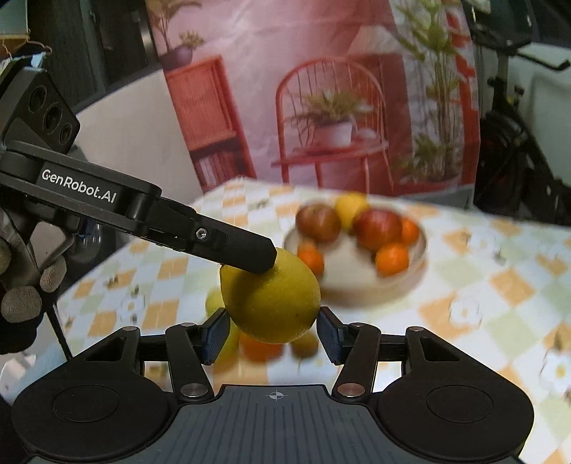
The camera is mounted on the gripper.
Estimate the real-world distance between the printed backdrop at pixel (321, 107) and point (383, 162). Round it. Don't use digits. -> Thirty-three centimetres.
closest to cam between the printed backdrop at pixel (321, 107) and the checked tablecloth at pixel (482, 286)? -> The checked tablecloth.
From the camera, how far is point (242, 105)? Round it. Don't use digits. -> Eighty-one centimetres.
Say the depth of point (284, 301). Round it. Don't use digits. -> Thirteen centimetres.
Give me the depth of point (131, 93). Round it. Don't use digits. -> Ninety-seven centimetres.
Need depth of point (147, 42) from the camera. Round it. Don't use digits. -> Ninety-five centimetres.
